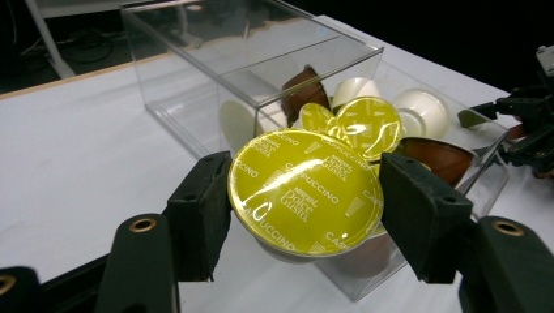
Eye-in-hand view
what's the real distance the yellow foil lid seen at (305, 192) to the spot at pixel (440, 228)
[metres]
0.039 m or so.
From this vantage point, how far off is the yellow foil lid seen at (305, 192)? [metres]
Looks like 0.091 m.
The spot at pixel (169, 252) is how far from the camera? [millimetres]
The spot at pixel (169, 252) sits about 59 mm away.
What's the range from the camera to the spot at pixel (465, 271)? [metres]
0.068 m.
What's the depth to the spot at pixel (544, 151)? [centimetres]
36.0 cm from the camera.
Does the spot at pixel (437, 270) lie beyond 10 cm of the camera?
nope
